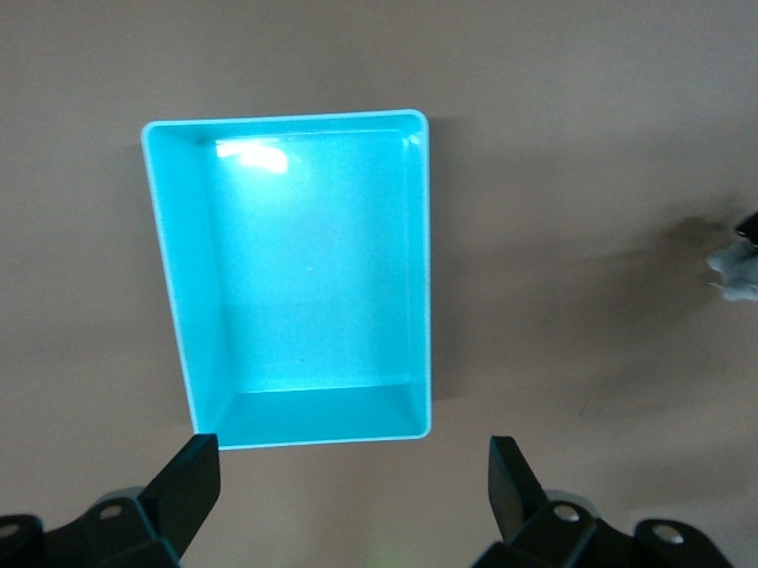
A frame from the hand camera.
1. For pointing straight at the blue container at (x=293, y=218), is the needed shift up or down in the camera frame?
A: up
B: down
A
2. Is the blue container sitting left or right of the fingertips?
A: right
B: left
B
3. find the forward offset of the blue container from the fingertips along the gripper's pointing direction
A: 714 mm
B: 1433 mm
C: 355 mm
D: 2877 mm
C
